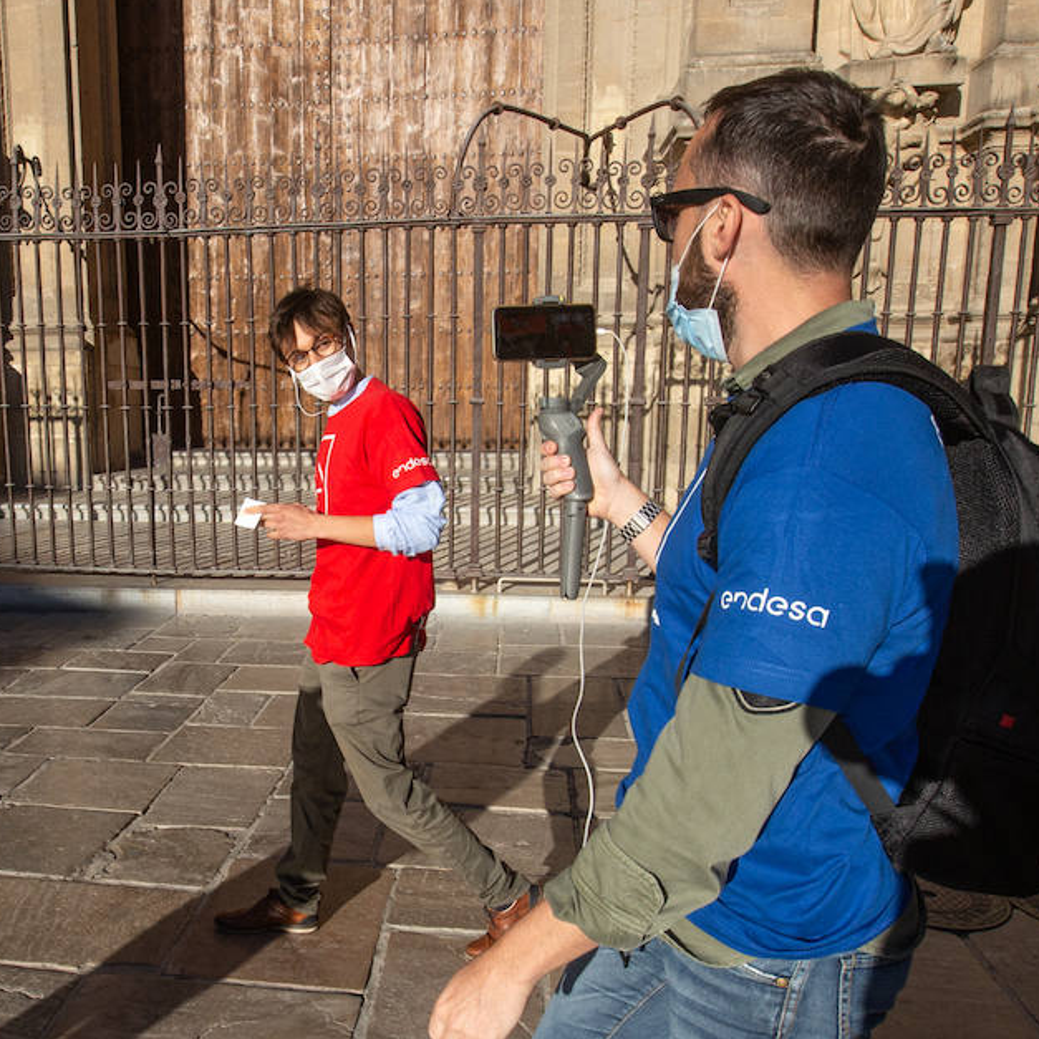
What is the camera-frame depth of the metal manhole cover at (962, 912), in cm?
375.2
